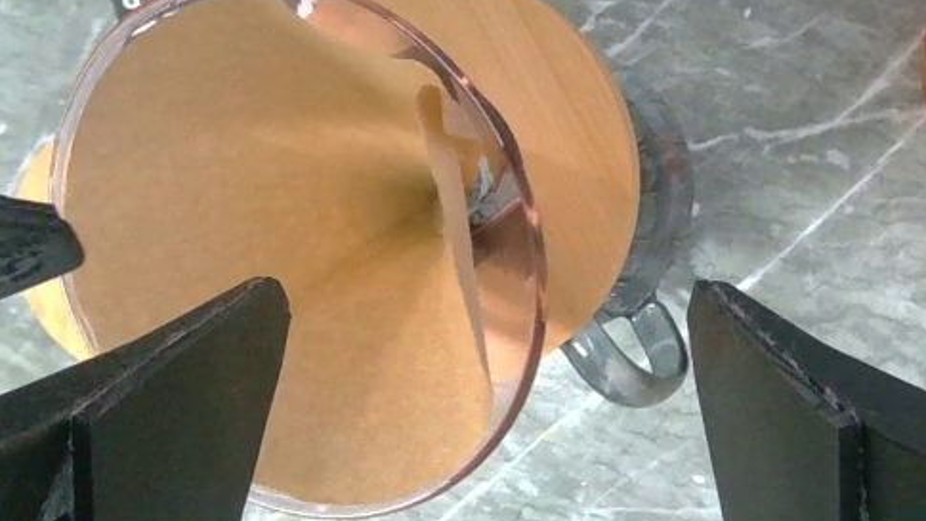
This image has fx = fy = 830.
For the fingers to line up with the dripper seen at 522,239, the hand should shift 0.6 cm to the right.
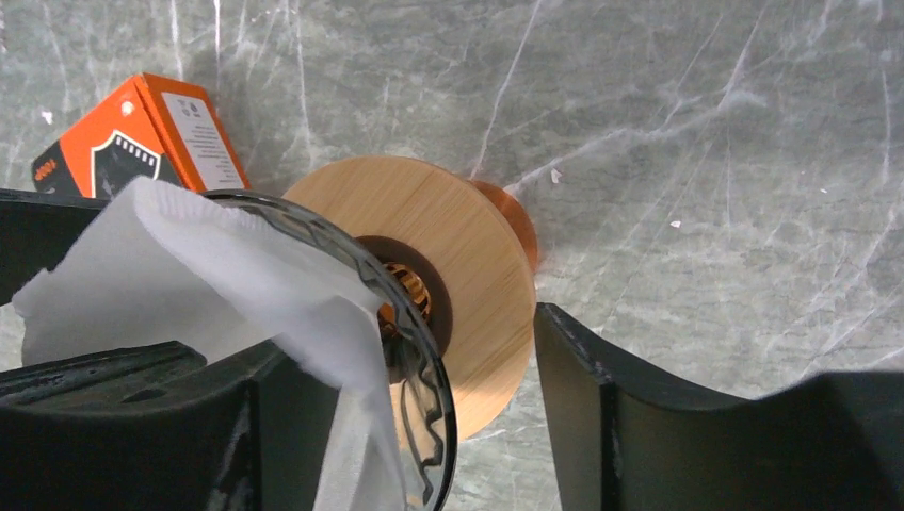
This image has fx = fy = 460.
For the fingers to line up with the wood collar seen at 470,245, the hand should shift 0.9 cm to the right.
